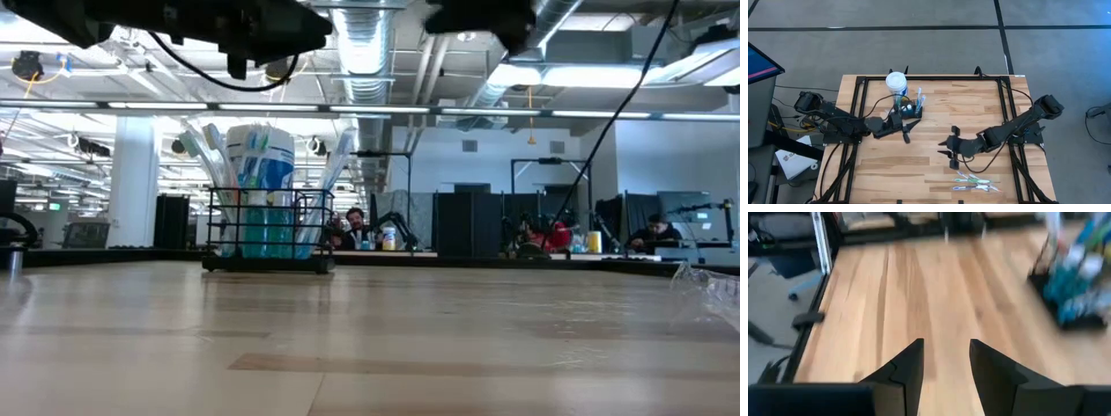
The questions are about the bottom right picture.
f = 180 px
whats the distance gripper tips -> the caddy at x=1074, y=286
No need to be exact.
Answer:
Approximately 31 centimeters.
